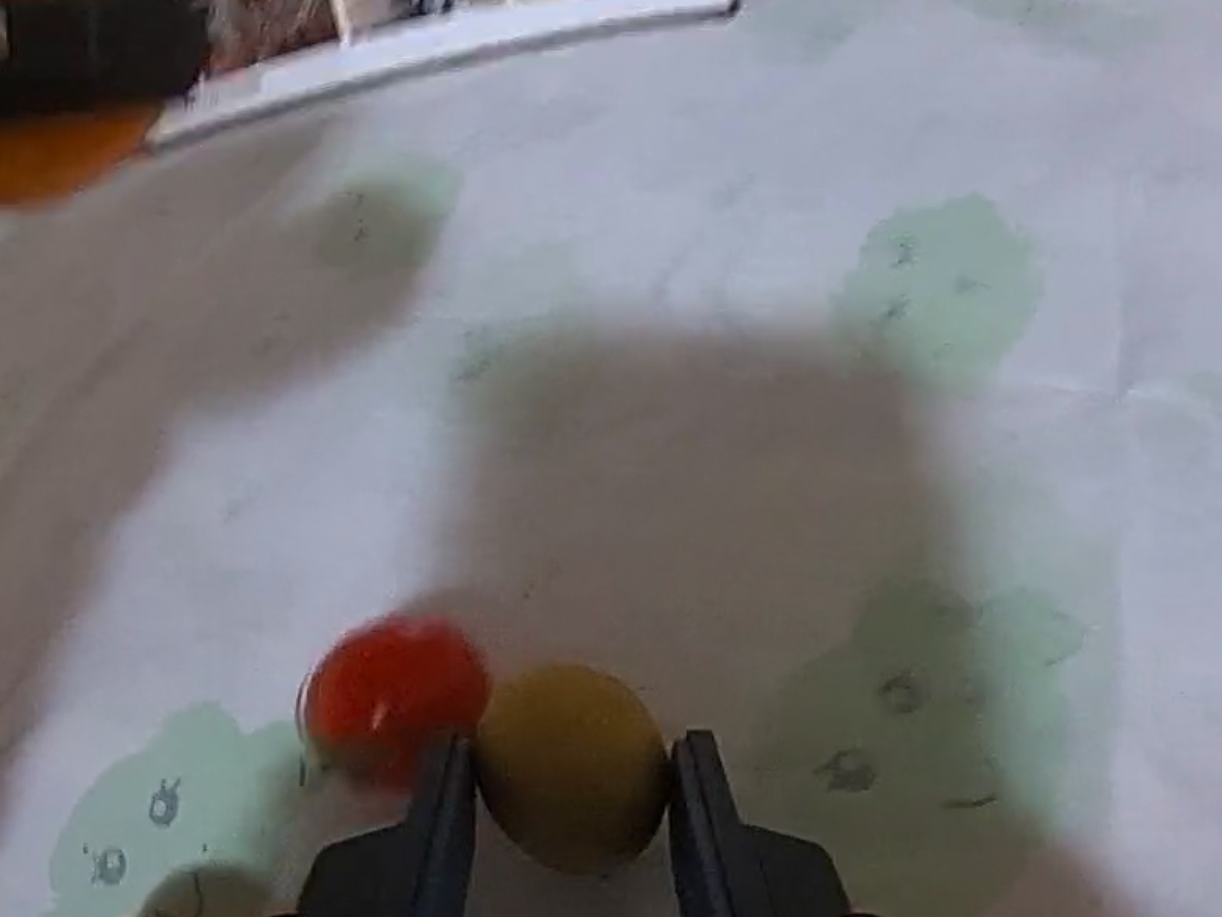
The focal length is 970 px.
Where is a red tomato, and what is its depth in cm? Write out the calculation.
Position in the image: (394, 686)
Opposite edges: (329, 762), (459, 632)
Apparent span = sqrt((459 - 329)^2 + (762 - 632)^2) = 184 px
Real span ≈ 2.7 cm
Distance = focal length * real span / apparent span = 970 * 2.7 / 184 = 14.2 cm
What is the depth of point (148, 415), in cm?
23.0
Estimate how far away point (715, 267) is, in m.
0.215
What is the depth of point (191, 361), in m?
0.242
